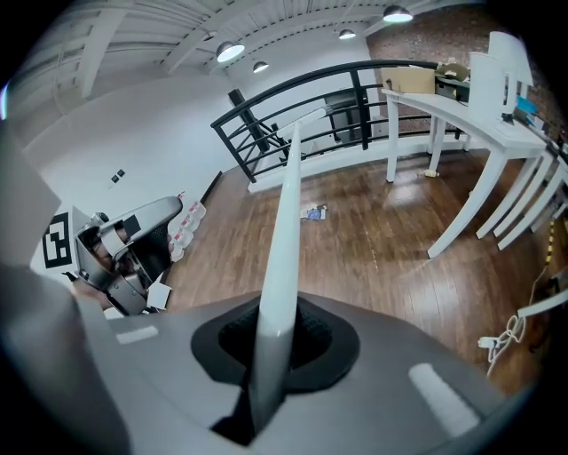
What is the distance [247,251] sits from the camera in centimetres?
122.0

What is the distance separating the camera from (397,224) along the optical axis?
77.7 centimetres

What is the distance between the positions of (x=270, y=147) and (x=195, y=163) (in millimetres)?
1568

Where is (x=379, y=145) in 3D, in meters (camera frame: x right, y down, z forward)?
(1.086, -0.873, 1.158)

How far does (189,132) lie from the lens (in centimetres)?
218.5

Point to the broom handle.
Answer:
(286,205)

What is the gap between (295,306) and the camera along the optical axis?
85 mm

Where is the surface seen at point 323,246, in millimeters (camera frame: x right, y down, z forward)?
(306, 164, 938)

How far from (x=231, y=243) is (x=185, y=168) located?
75.35 inches

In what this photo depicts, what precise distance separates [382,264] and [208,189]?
3043mm

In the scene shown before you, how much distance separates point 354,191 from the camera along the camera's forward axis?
3.638 ft

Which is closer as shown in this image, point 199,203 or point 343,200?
point 343,200

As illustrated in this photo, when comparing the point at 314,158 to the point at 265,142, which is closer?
the point at 314,158

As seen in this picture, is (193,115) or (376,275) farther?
(193,115)

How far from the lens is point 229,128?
135.08 inches

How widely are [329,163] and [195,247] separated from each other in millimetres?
2019

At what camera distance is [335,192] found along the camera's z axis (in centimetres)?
119.9

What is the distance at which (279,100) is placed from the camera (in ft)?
13.187
